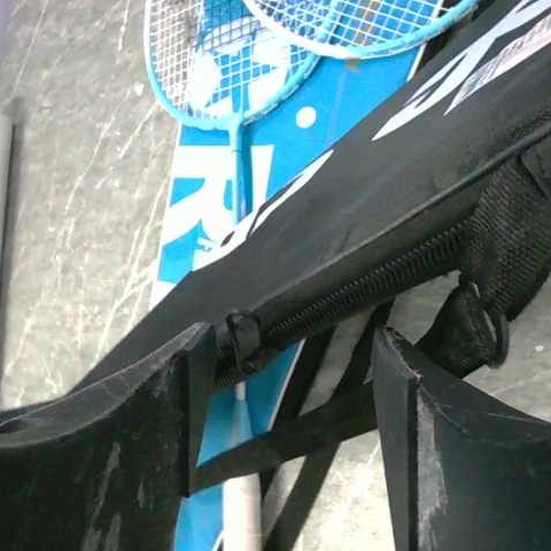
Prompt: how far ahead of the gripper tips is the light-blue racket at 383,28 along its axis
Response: Something like 9.9 in.

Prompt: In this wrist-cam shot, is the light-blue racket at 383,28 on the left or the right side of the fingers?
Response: Confirmed: right.

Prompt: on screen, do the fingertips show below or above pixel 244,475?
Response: The fingertips appear above pixel 244,475 in the picture.

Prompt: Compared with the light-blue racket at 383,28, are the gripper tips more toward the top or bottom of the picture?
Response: The gripper tips are closer to the bottom edge than the light-blue racket at 383,28.

